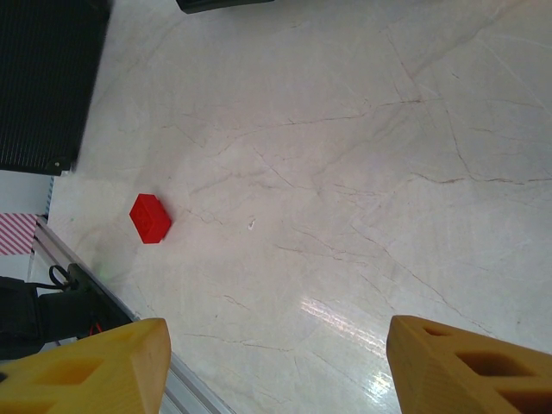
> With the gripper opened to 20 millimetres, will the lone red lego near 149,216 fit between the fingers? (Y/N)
N.
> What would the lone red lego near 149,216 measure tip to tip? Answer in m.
0.056 metres.
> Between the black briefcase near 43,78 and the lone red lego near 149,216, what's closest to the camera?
The lone red lego.
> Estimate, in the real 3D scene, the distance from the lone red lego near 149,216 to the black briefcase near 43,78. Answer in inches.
11.8 inches.
